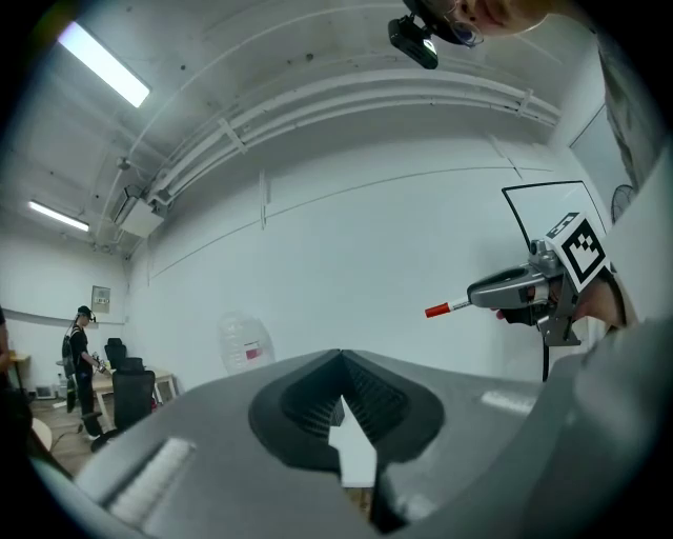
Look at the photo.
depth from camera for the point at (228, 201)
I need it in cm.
138.0 cm.
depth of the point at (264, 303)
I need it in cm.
107.3 cm.
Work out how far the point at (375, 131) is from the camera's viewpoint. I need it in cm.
118.7 cm.
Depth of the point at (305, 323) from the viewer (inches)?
38.8 in.
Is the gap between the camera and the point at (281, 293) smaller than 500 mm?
Nope.
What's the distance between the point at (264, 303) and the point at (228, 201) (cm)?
117.4 cm.
